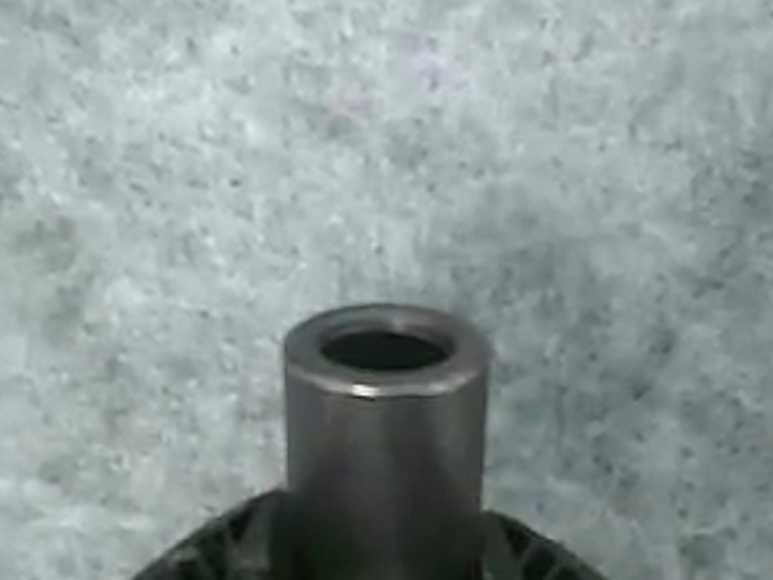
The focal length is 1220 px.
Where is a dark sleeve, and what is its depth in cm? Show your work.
Location: (381, 467)
Edge pixels: (299, 508), (481, 508)
Apparent span = 481 - 299 = 182 px
Physical span ≈ 1.8 cm
Distance from the camera = focal length * physical span / apparent span = 1220 * 1.8 / 182 = 12.1 cm
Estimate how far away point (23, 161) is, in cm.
14.2
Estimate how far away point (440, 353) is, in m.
0.122
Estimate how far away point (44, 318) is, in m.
0.141
